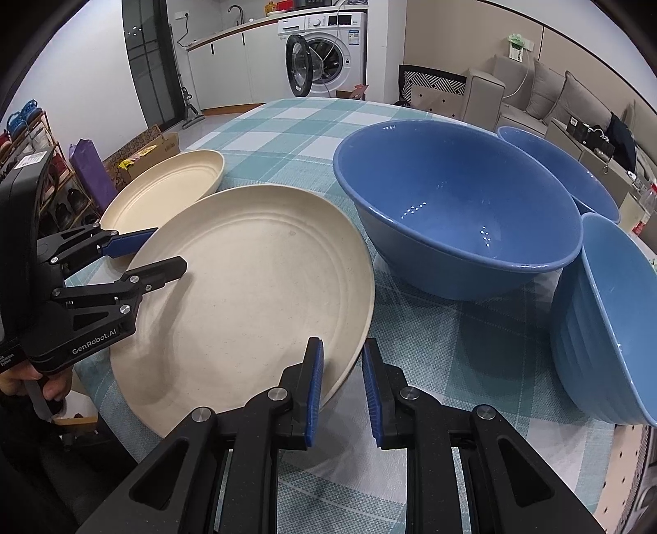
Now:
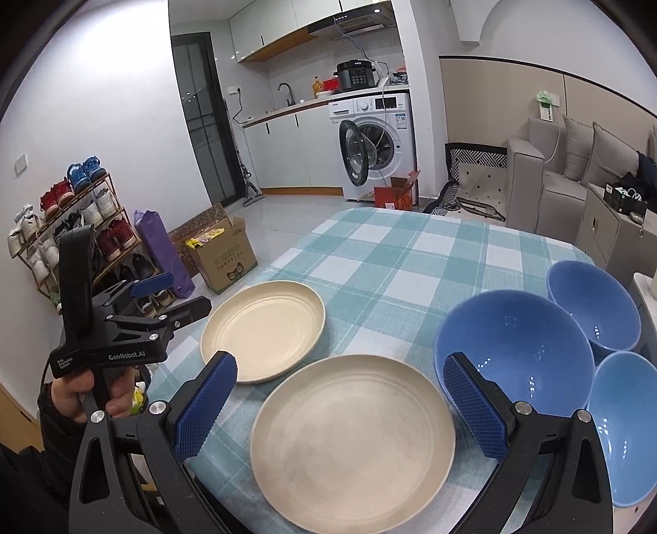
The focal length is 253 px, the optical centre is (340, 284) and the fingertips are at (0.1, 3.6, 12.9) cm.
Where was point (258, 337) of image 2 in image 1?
[155, 208]
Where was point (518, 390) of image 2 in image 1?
[471, 245]
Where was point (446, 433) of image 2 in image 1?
[363, 283]
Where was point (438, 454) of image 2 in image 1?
[351, 310]
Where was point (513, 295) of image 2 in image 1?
[449, 129]
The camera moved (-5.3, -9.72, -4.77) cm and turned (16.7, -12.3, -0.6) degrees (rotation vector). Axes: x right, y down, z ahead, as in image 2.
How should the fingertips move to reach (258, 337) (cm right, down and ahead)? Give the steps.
Match in image 1: (155, 208)
Lens distortion: too large to triangulate
Estimated depth ≈ 36.0 cm
Right of the camera ≈ -12.3 cm
Down from the camera ≈ 8.1 cm
Offset = (right, down, depth) − fingertips = (-12.3, 8.1, 36.0) − (0.1, 3.6, 12.9) = (-12.4, 4.5, 23.1) cm
Between the fingers? no
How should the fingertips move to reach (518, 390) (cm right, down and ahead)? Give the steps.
Match in image 1: (471, 245)
Lens distortion: too large to triangulate
Estimated depth ≈ 20.5 cm
Right of the camera ≈ 19.4 cm
Down from the camera ≈ 11.5 cm
Offset = (right, down, depth) − fingertips = (19.4, 11.5, 20.5) − (0.1, 3.6, 12.9) = (19.3, 7.9, 7.6) cm
Between the fingers? no
